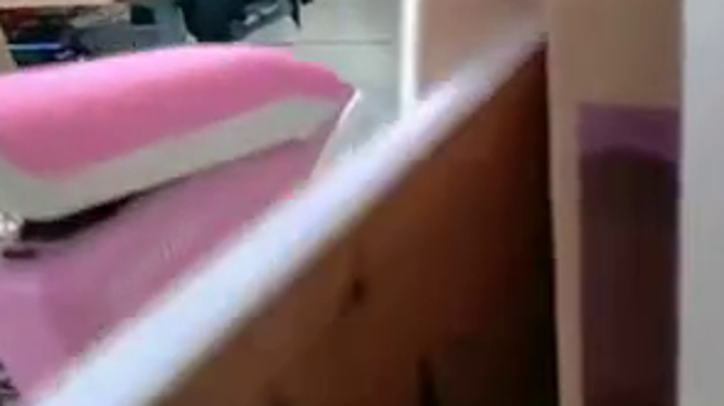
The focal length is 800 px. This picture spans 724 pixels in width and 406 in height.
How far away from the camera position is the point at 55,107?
15.0cm

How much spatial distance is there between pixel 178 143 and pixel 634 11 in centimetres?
13.0

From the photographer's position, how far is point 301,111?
0.226 metres

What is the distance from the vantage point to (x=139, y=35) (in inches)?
124.62

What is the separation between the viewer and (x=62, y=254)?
0.150 meters

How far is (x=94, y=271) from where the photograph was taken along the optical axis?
154 millimetres

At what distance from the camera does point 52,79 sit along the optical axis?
0.534 ft

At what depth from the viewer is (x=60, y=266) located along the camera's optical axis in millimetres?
150

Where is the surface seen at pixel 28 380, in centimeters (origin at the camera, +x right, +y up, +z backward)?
(-5.9, -3.2, -15.6)

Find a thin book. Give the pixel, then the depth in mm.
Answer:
[609,338], 57 mm

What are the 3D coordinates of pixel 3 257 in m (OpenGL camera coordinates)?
(-0.060, -0.010, -0.152)

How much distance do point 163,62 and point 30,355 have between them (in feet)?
0.234

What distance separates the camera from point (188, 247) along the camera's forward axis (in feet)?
0.575

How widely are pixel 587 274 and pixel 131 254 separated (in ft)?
0.392
